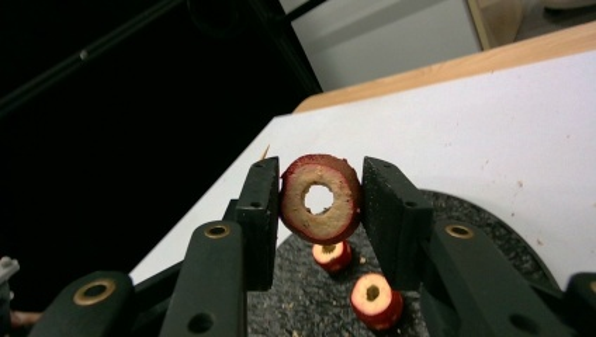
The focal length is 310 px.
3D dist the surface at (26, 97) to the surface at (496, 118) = 128.2cm.
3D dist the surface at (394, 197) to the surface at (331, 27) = 172.3cm.
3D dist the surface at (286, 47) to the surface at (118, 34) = 72.3cm.
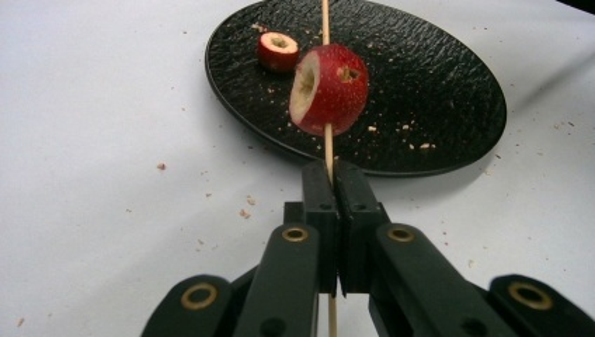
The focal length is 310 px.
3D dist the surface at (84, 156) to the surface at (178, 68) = 9.3cm.
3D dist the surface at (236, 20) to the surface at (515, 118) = 22.9cm.
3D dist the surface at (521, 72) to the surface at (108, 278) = 35.4cm.
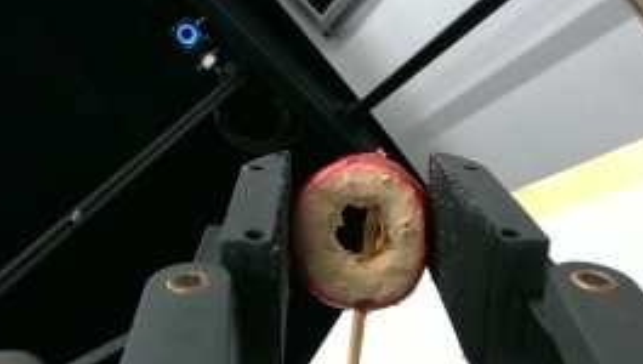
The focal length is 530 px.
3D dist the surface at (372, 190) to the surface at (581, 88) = 154.5cm.
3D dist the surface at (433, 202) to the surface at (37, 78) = 144.6cm.
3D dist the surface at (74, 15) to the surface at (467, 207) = 155.7cm.
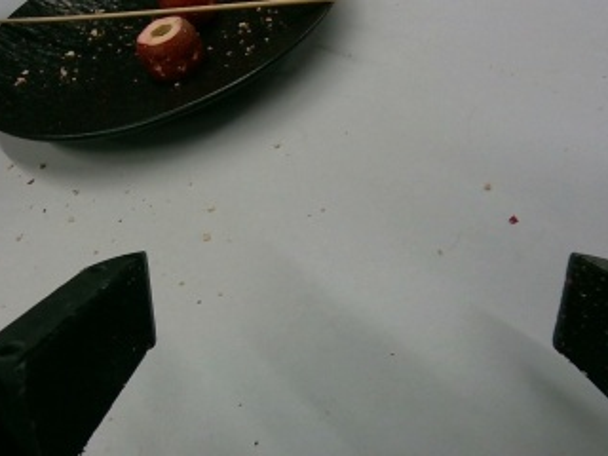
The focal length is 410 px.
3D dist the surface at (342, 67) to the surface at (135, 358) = 16.4cm.
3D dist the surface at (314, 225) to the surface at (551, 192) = 8.1cm.
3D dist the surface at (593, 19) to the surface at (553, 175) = 9.5cm.
